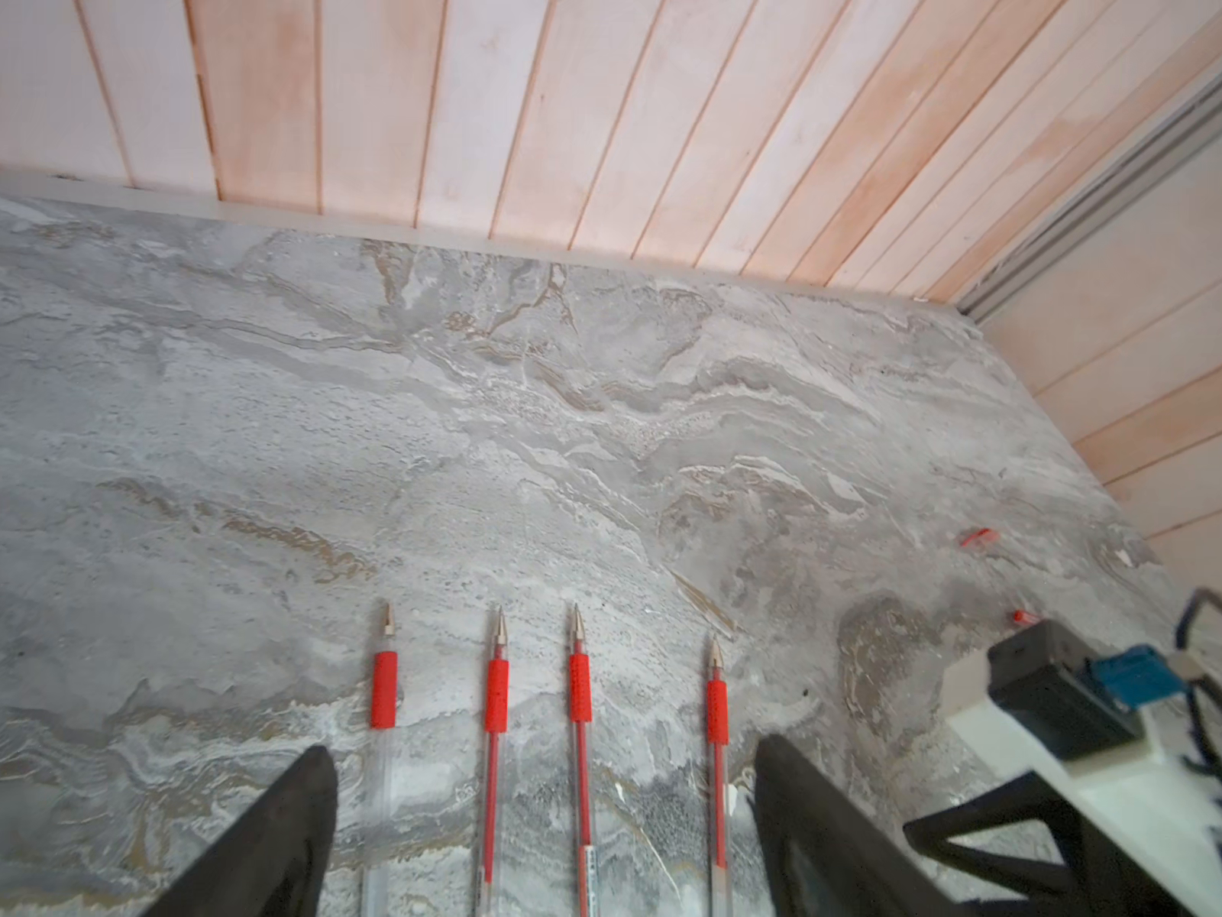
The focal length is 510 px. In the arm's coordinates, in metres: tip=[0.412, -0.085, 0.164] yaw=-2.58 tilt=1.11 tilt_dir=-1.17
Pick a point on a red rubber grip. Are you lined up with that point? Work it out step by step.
Red rubber grip: at (384, 679)
Spot straight below the gripper: (431, 812)
Offset right in the picture ≈ -0.027 m
Offset up in the picture ≈ 0.044 m
Picture right, in the arm's axes = (cos(yaw), sin(yaw)) = (cos(-2.58), sin(-2.58)) = (-0.846, -0.533)
Picture up, in the arm's axes = (-sin(yaw), cos(yaw)) = (0.533, -0.846)
Move = offset right × picture right + offset up × picture up = -0.027 × (-0.846, -0.533) + 0.044 × (0.533, -0.846) = (0.046, -0.023) m
Target = tip + move = (0.412, -0.085) + (0.046, -0.023) = (0.458, -0.108) m
Distance to move = √(0.046² + (-0.023)²) = 0.051 m
Lined up (within 0.02 m)? 0.051 ≥ 0.02, so no
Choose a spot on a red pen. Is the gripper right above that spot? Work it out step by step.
Red pen: at (577, 647)
Spot straight below the gripper: (431, 812)
Offset right in the picture ≈ 0.065 m
Offset up in the picture ≈ 0.068 m
Picture right, in the arm's axes = (cos(yaw), sin(yaw)) = (cos(-2.58), sin(-2.58)) = (-0.846, -0.533)
Picture up, in the arm's axes = (-sin(yaw), cos(yaw)) = (0.533, -0.846)
Move = offset right × picture right + offset up × picture up = 0.065 × (-0.846, -0.533) + 0.068 × (0.533, -0.846) = (-0.019, -0.092) m
Target = tip + move = (0.412, -0.085) + (-0.019, -0.092) = (0.393, -0.177) m
Distance to move = √((-0.019)² + (-0.092)²) = 0.094 m
Lined up (within 0.02 m)? 0.094 ≥ 0.02, so no
